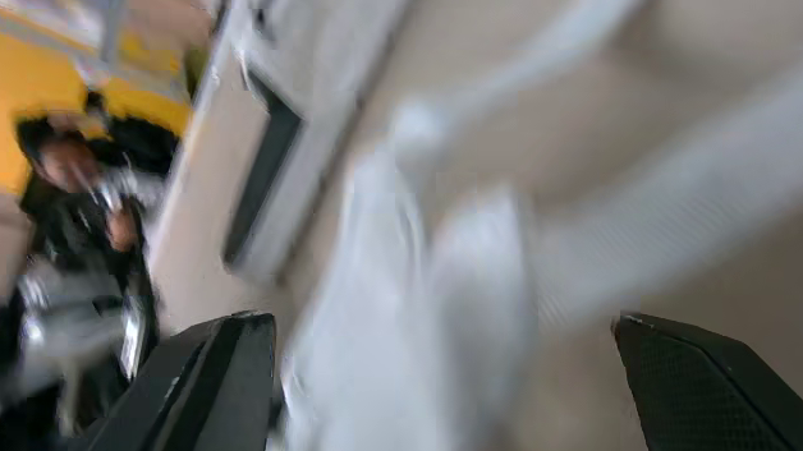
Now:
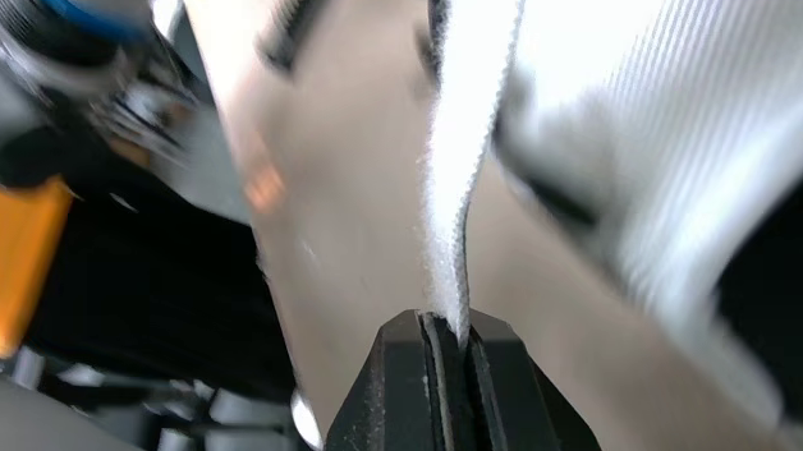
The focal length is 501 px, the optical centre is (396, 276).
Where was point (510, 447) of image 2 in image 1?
on the gripper
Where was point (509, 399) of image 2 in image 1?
on the gripper
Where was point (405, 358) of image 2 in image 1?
on the gripper
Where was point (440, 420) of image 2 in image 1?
on the gripper
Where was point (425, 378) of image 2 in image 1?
on the gripper
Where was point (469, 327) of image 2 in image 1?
on the gripper
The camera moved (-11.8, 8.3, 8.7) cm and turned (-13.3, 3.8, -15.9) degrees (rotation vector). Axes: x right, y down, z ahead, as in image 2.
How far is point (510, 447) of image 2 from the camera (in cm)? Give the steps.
In image 1: it moves with the camera, so can't triangulate
Estimated depth ≈ 5.8 cm
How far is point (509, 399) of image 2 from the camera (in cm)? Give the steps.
In image 1: it moves with the camera, so can't triangulate
Estimated depth ≈ 6.4 cm
